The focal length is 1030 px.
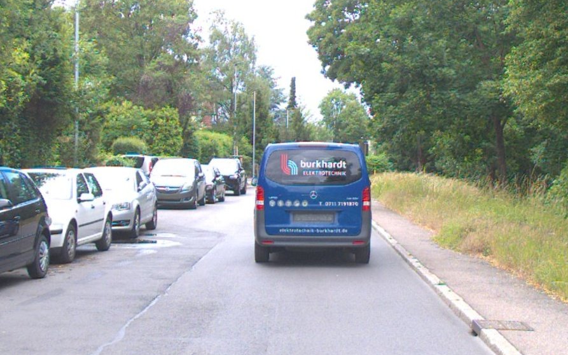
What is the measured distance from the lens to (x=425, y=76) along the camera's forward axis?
3415 centimetres

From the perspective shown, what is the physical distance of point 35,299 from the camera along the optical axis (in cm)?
1157

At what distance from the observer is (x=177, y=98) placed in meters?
65.2

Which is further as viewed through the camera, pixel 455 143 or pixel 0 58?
pixel 455 143

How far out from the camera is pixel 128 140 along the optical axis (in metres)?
50.8

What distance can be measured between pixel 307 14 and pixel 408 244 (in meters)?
60.6

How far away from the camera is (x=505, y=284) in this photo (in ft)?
42.8

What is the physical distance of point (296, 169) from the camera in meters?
15.4

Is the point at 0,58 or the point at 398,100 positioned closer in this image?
the point at 0,58

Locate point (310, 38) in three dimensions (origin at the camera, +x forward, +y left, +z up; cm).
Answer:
(7721, -198, 995)

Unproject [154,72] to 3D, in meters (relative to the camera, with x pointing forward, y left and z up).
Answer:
(62.89, 7.84, 6.10)

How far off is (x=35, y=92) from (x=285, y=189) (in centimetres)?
1121

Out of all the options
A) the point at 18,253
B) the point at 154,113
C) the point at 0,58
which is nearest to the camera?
the point at 18,253

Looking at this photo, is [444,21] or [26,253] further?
[444,21]

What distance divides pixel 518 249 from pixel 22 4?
11063mm

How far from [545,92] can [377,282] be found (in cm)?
705

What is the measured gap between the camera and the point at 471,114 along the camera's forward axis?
34.3 metres

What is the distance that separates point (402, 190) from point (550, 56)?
19.9 m

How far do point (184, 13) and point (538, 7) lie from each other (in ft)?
158

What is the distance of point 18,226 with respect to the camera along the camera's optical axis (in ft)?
42.1

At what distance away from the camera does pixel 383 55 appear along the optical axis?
115 ft

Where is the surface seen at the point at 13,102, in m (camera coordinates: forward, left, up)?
(23.49, 6.09, 1.61)

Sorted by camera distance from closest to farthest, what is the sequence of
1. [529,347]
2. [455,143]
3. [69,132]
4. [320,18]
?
[529,347] < [69,132] < [455,143] < [320,18]
